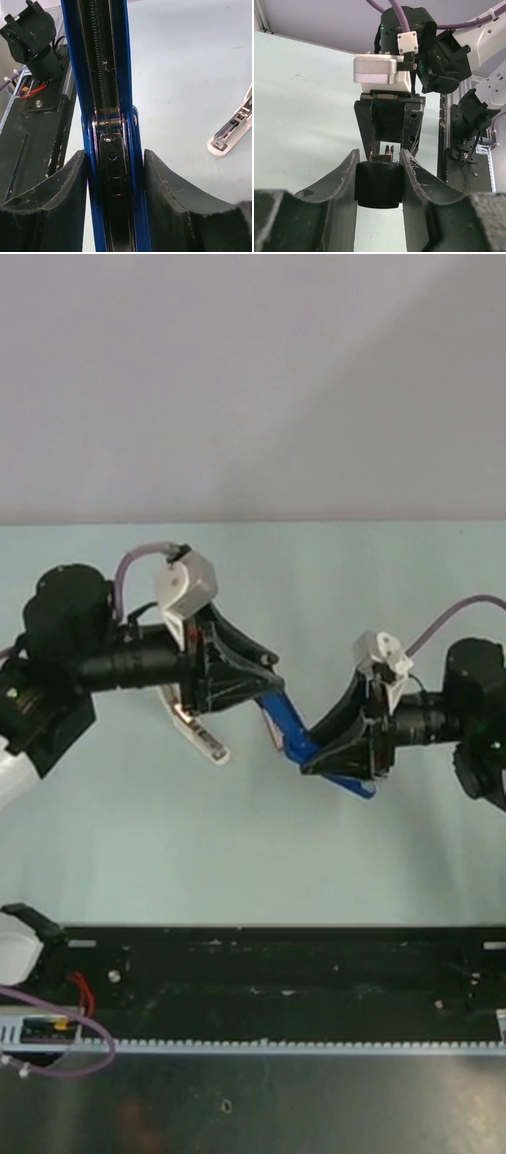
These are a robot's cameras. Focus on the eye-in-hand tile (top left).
Query: Between the blue stapler seen at (x=104, y=71) and pixel (x=141, y=23), how much farther out is the latter?
Options: 1977 mm | 453 mm | 947 mm
Result: 453 mm
Query: Which of pixel (x=168, y=24) and pixel (x=95, y=26) is at the greater distance from the camera?
Options: pixel (x=95, y=26) | pixel (x=168, y=24)
Result: pixel (x=168, y=24)
Query: What's the distance from my viewpoint to pixel (x=103, y=160)?
Options: 127 mm | 28 mm | 60 mm | 268 mm
Result: 127 mm
Query: Pixel (x=34, y=115) is it farther from camera than pixel (x=173, y=20)?
Options: Yes | No
Result: No
Query: Is pixel (x=87, y=139) more than 260 mm from where the picture was taken?
Options: Yes | No
Result: No
Query: Say how far pixel (x=173, y=20) is from the blue stapler seen at (x=104, y=71).
Options: 806 mm | 497 mm
Result: 497 mm
